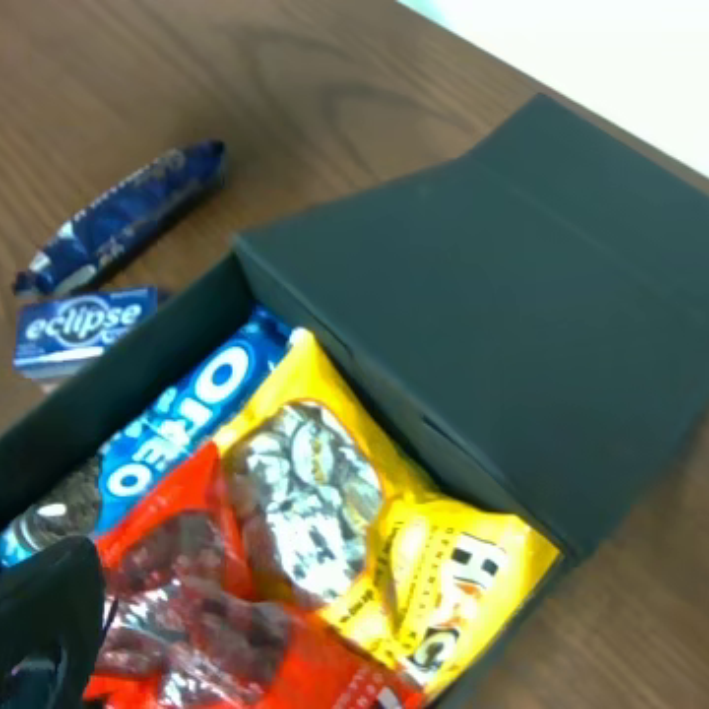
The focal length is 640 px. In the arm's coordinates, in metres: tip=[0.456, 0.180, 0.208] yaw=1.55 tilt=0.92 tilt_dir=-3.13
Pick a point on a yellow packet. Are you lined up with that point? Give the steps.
Yellow packet: at (416, 570)
Where the gripper would land if it went straight down: (423, 649)
Offset right in the picture ≈ -0.003 m
Offset up in the picture ≈ 0.028 m
Picture right, in the arm's axes = (cos(yaw), sin(yaw)) = (cos(1.55), sin(1.55)) = (0.021, 1.000)
Picture up, in the arm's axes = (-sin(yaw), cos(yaw)) = (-1.000, 0.021)
Move = offset right * picture right + offset up * picture up = -0.003 * (0.021, 1.000) + 0.028 * (-1.000, 0.021) = (-0.028, -0.002) m
New position = tip + move = (0.456, 0.180) + (-0.028, -0.002) = (0.428, 0.178) m
Length of the move = sqrt((-0.028)^2 + (-0.002)^2) = 0.028 m
Lined up (within 0.02 m)? 0.028 >= 0.02, so no
